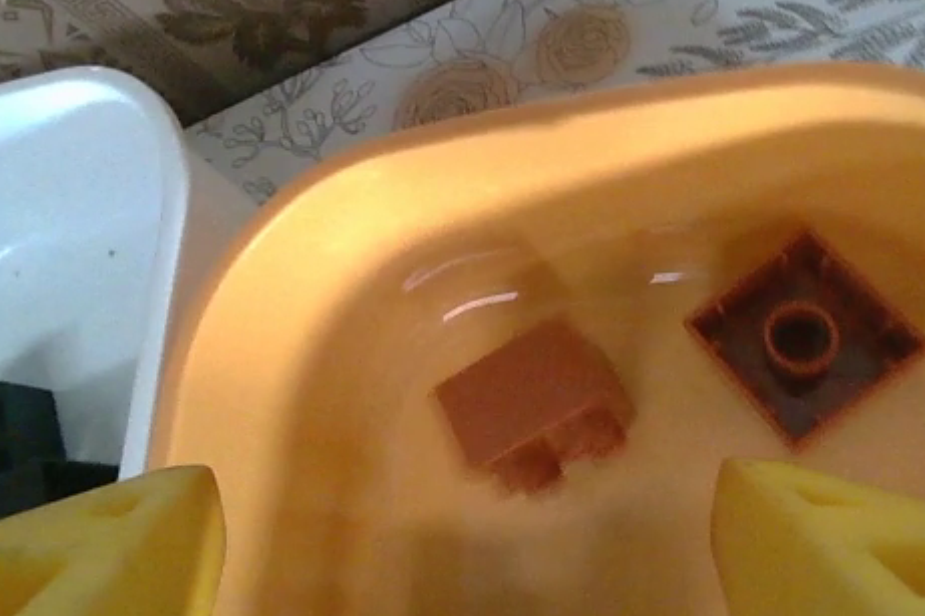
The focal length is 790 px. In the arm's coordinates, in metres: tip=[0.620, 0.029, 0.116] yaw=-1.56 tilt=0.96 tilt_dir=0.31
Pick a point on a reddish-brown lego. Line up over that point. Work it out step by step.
Reddish-brown lego: at (544, 404)
Going straight down, the gripper lands at: (626, 539)
Error right in the picture ≈ -0.008 m
Error up in the picture ≈ 0.024 m
Picture right, in the arm's axes = (cos(yaw), sin(yaw)) = (cos(-1.56), sin(-1.56)) = (0.011, -1.000)
Picture up, in the arm's axes = (-sin(yaw), cos(yaw)) = (1.000, 0.011)
Move = error right × picture right + error up × picture up = -0.008 × (0.011, -1.000) + 0.024 × (1.000, 0.011) = (0.024, 0.008) m
Goal = tip + move = (0.620, 0.029) + (0.024, 0.008) = (0.644, 0.037) m
Length of the move = √(0.024² + 0.008²) = 0.025 m
Lined up to begin with (within 0.02 m)? 0.025 ≥ 0.02, so no
